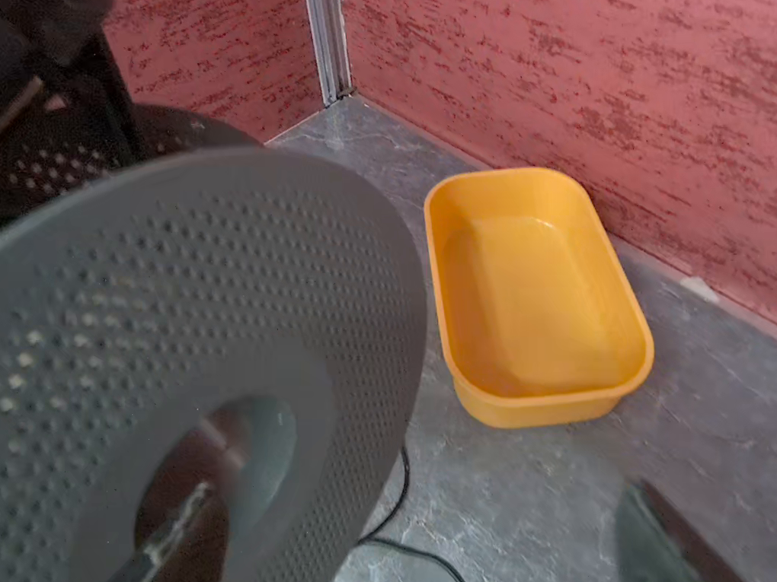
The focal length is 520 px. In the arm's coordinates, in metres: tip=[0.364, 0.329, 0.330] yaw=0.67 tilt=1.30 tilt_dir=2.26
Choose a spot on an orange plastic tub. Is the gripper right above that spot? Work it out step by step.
Orange plastic tub: at (541, 323)
Going straight down, the gripper lands: below the picture
Error right in the picture: about 0.113 m
Error up in the picture: about 0.262 m
Picture right, in the arm's axes = (cos(yaw), sin(yaw)) = (cos(0.67), sin(0.67)) = (0.784, 0.621)
Picture up, in the arm's axes = (-sin(yaw), cos(yaw)) = (-0.621, 0.784)
Move = error right * picture right + error up * picture up = 0.113 * (0.784, 0.621) + 0.262 * (-0.621, 0.784) = (-0.074, 0.276) m
Goal = tip + move = (0.364, 0.329) + (-0.074, 0.276) = (0.290, 0.605) m
Distance to move = sqrt((-0.074)^2 + 0.276^2) = 0.286 m
Lined up (within 0.02 m)? 0.286 >= 0.02, so no
